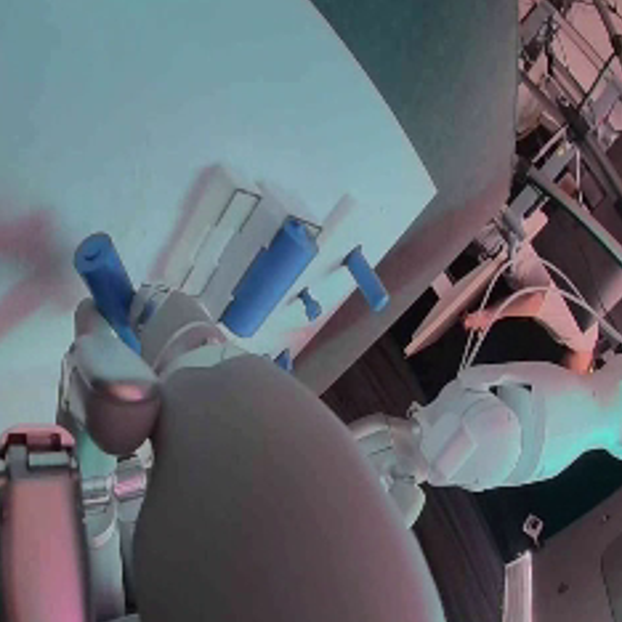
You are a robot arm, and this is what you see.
**Question:** How much distance separates the camera from the spot at pixel x=336, y=43?
**Answer:** Approximately 14.9 centimetres.

**Question:** How much distance separates the camera from the spot at pixel x=381, y=354?
**Answer:** Approximately 246.9 centimetres.

**Question:** How much distance separates the camera from the spot at pixel x=22, y=134?
**Answer:** Approximately 7.5 centimetres.

**Question:** How much distance separates the camera from the spot at pixel x=304, y=211?
**Answer:** Approximately 22.1 centimetres.

**Question:** How much distance separates the camera from the spot at pixel x=283, y=320?
**Answer:** Approximately 31.1 centimetres.

**Question:** How much distance separates the camera from the spot at pixel x=3, y=360?
**Answer:** Approximately 11.6 centimetres.

**Question:** distance from camera to the spot at pixel x=362, y=232?
**Answer:** Looks like 30.6 centimetres.

**Question:** I want to know how far the spot at pixel x=283, y=320 is from the spot at pixel x=381, y=354.
**Answer:** About 222.7 centimetres apart.

